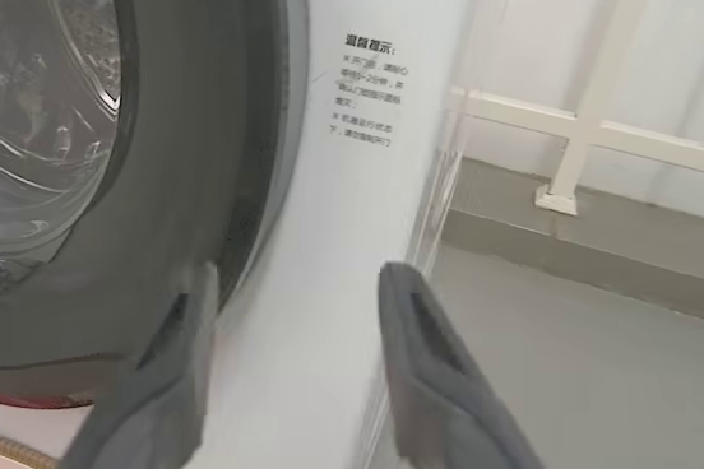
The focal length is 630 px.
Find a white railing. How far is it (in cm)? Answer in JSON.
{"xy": [580, 125], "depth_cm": 109.7}
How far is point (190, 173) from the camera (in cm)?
29.1
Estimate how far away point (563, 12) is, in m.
1.147
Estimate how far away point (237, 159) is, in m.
0.274
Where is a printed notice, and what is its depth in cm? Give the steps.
Pixel: (365, 112)
Edge pixels: (359, 142), (378, 38)
Apparent size = sqrt((378 - 359)^2 + (142 - 38)^2) = 106 px
Real size: about 4.7 cm
Depth = focal length * real size / apparent size = 630 * 4.7 / 106 = 27.9 cm
